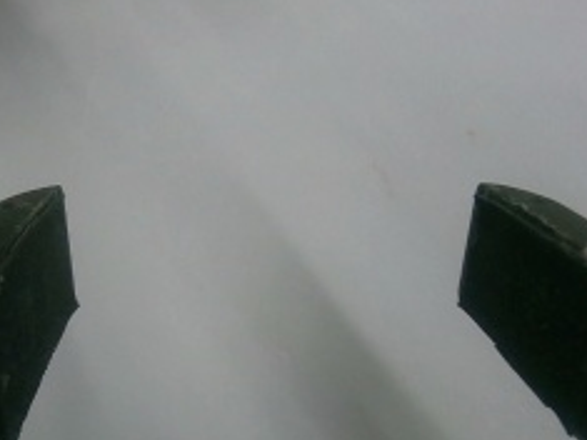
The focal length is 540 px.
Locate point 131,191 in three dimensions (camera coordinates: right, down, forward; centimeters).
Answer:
(-5.6, -1.0, 18.2)

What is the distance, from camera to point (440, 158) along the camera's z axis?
0.595ft

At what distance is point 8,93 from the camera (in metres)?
0.21

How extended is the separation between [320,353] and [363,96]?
95 mm

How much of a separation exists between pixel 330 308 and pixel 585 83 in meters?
0.12

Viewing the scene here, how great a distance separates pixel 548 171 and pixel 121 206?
0.447 ft

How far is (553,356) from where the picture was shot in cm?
8.6

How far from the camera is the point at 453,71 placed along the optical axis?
0.20m

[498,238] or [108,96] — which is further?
[108,96]

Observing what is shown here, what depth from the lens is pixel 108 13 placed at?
0.758 feet

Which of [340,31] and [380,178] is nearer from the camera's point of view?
[380,178]

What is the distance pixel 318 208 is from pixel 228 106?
55 millimetres

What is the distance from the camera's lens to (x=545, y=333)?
0.287 ft

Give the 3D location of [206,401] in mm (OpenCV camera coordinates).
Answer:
(-24, 49, 145)

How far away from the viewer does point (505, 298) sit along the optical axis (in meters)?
0.10

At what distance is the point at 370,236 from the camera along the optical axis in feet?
0.55

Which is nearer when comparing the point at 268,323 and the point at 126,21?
the point at 268,323

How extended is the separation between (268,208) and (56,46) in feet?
0.41

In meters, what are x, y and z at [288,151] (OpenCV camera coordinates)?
(-0.002, -0.023, 0.187)

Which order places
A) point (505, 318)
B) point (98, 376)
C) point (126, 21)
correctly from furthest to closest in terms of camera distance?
1. point (126, 21)
2. point (98, 376)
3. point (505, 318)

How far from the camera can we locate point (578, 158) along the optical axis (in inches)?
7.03

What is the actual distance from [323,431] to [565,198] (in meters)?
0.10

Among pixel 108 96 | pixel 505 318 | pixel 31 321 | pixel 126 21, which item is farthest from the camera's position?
pixel 126 21
